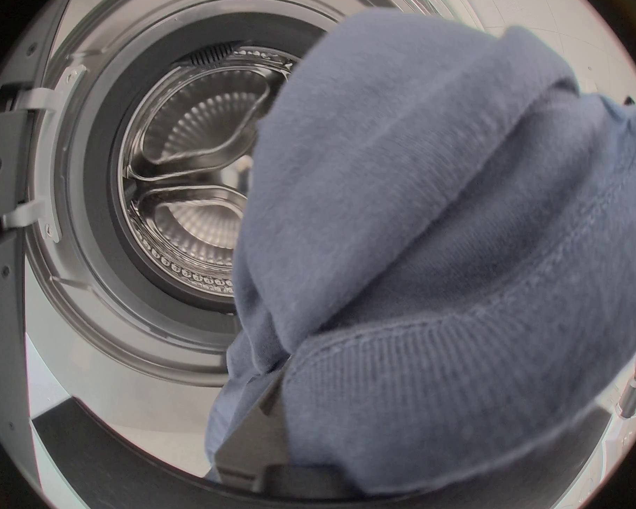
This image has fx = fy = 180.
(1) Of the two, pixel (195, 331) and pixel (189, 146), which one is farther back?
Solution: Pixel (189, 146).
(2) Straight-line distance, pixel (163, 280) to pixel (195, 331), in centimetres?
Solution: 6.9 cm.
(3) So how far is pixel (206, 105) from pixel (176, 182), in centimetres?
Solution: 16.9 cm.
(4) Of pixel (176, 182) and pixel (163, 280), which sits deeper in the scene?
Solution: Pixel (176, 182).
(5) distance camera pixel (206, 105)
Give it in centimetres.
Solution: 26.1 cm.
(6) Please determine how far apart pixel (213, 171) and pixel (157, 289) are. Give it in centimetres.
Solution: 27.3 cm.
